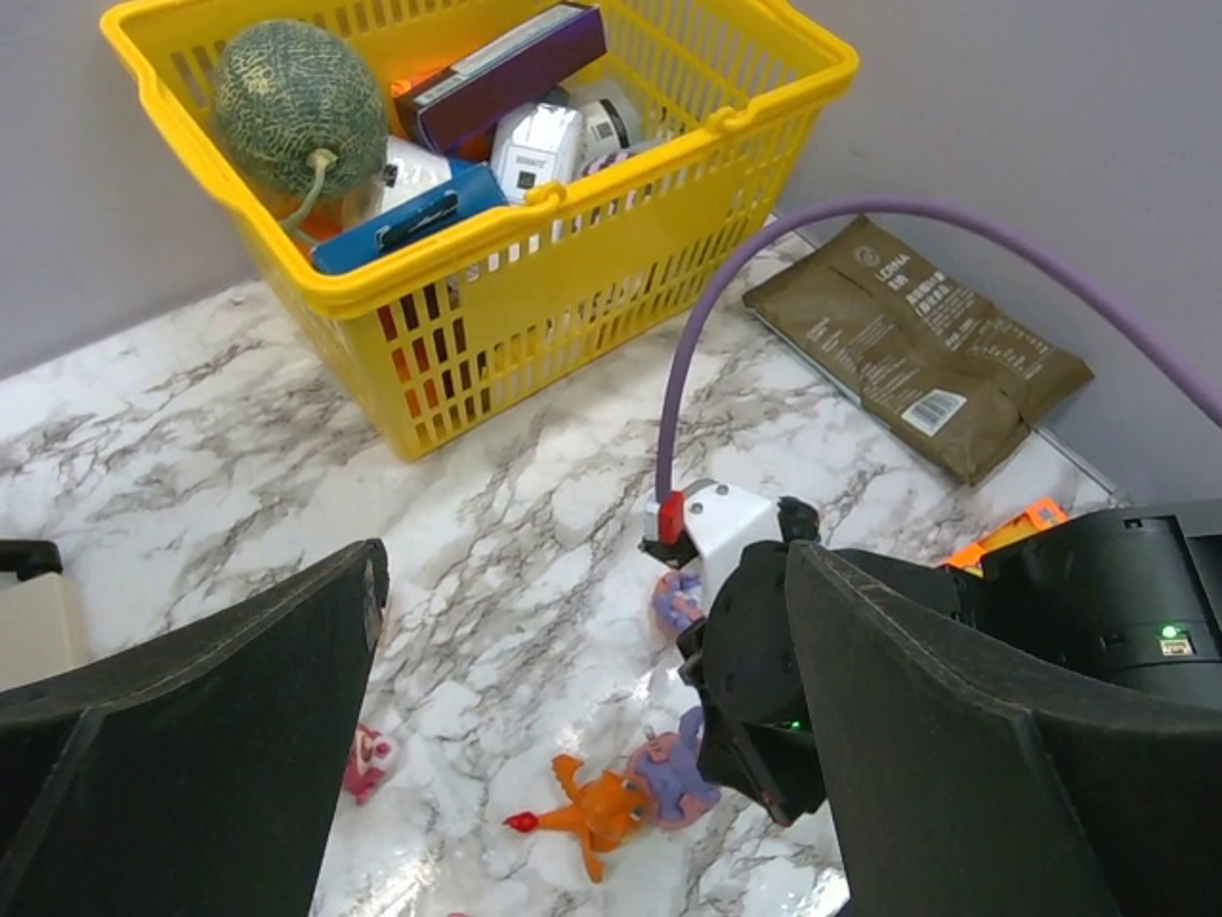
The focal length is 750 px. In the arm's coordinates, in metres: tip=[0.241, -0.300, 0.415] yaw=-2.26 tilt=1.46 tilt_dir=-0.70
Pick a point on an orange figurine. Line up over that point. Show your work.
Orange figurine: at (604, 816)
Where the gripper would land: (536, 839)
Offset right in the image ≈ 0.038 m
Offset up in the image ≈ 0.006 m
Image right, in the arm's axes = (cos(yaw), sin(yaw)) = (cos(-2.26), sin(-2.26)) = (-0.636, -0.772)
Image up, in the arm's axes = (-sin(yaw), cos(yaw)) = (0.772, -0.636)
Move = offset right · image right + offset up · image up = 0.038 · (-0.636, -0.772) + 0.006 · (0.772, -0.636) = (-0.020, -0.033) m
Target = tip + move = (0.241, -0.300) + (-0.020, -0.033) = (0.221, -0.333) m
Distance to move = √((-0.020)² + (-0.033)²) = 0.039 m
Lined up before the move (within 0.02 m)? 0.039 ≥ 0.02, so no
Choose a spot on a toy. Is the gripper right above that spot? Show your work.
Toy: at (371, 753)
Where the gripper would land: (536, 839)
Offset right in the image ≈ -0.106 m
Offset up in the image ≈ 0.042 m
Image right, in the arm's axes = (cos(yaw), sin(yaw)) = (cos(-2.26), sin(-2.26)) = (-0.636, -0.772)
Image up, in the arm's axes = (-sin(yaw), cos(yaw)) = (0.772, -0.636)
Move = offset right · image right + offset up · image up = -0.106 · (-0.636, -0.772) + 0.042 · (0.772, -0.636) = (0.100, 0.055) m
Target = tip + move = (0.241, -0.300) + (0.100, 0.055) = (0.341, -0.245) m
Distance to move = √(0.100² + 0.055²) = 0.114 m
Lined up (within 0.02 m)? 0.114 ≥ 0.02, so no
